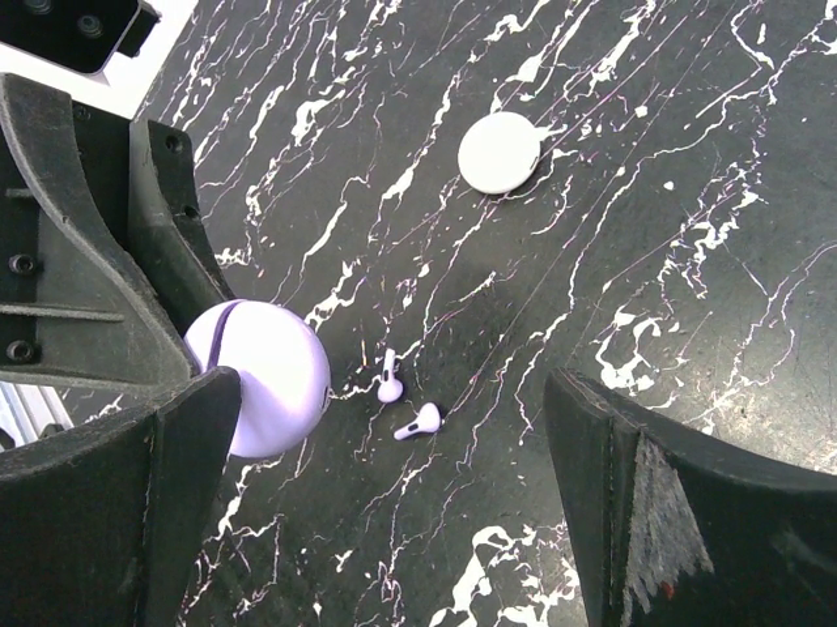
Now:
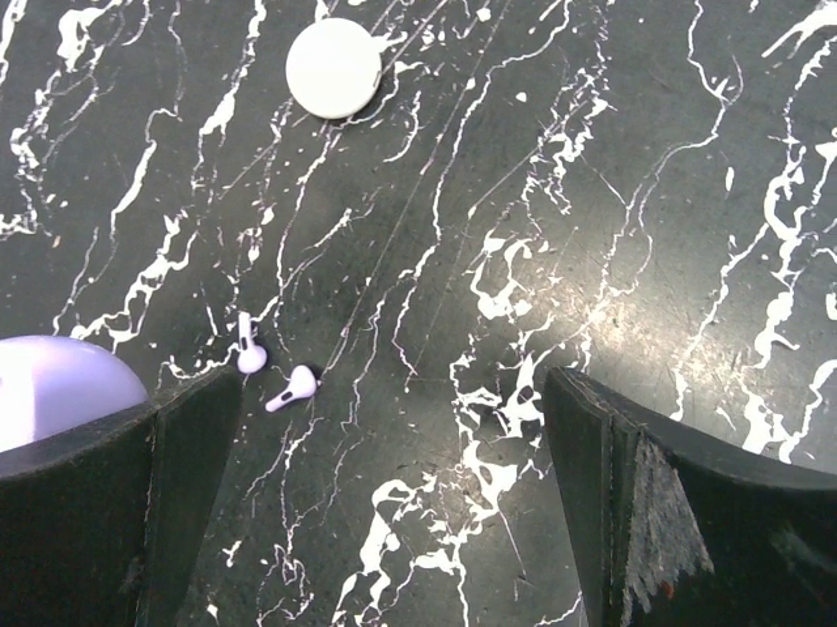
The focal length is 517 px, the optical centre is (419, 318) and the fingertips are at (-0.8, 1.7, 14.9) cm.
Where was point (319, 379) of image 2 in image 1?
[444, 418]
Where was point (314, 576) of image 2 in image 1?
[408, 601]
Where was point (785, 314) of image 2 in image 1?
out of view
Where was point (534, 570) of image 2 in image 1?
out of view
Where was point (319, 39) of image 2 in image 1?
[489, 128]
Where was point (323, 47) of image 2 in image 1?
[491, 134]
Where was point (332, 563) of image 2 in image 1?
[426, 593]
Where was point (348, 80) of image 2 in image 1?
[508, 162]
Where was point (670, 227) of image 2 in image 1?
[817, 324]
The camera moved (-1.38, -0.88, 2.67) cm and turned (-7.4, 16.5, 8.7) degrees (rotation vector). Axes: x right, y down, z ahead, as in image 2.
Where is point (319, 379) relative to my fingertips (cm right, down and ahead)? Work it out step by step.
Match in image 1: (444, 418)
Lens distortion: small
Corrected for the turn = (444, 418) rotated by (7.4, -16.5, -8.7) degrees = (304, 358)
Parallax in y = 358 - 379 = -21 px
Pixels from centre = 358 - 318 = 40 px
Depth = (focal length * move down - pixels from centre * move ahead) / parallax = (517 * (-0.88) - 40 * 2.67) / (-21) = (-454.96 - 106.8) / (-21) = -561.76 / (-21) = 26.8 cm
Right of the camera = (x - centre x) * depth / focal length = (319 - 419) * 26.8 / 517 = -5.2 cm
Down from the camera = (y - centre y) * depth / focal length = (379 - 318) * 26.8 / 517 = 3.2 cm
Offset = (right, down, depth) - fingertips = (-5.2, 3.2, 26.8) - (-0.8, 1.7, 14.9) = (-4.4, 1.5, 11.9) cm
Between the fingers? no
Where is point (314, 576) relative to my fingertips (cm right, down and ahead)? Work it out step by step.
Match in image 1: (408, 601)
Lens distortion: small
Corrected for the turn = (408, 601) rotated by (7.4, -16.5, -8.7) degrees = (298, 537)
Parallax in y = 537 - 576 = -39 px
Pixels from centre = 537 - 318 = 219 px
Depth = (focal length * move down - pixels from centre * move ahead) / parallax = (517 * (-0.88) - 219 * 2.67) / (-39) = (-454.96 - 584.73) / (-39) = -1039.69 / (-39) = 26.7 cm
Right of the camera ~ -5.5 cm
Down from the camera ~ 13.5 cm
Offset = (right, down, depth) - fingertips = (-5.5, 13.5, 26.7) - (-0.8, 1.7, 14.9) = (-4.7, 11.8, 11.8) cm
Between the fingers? no
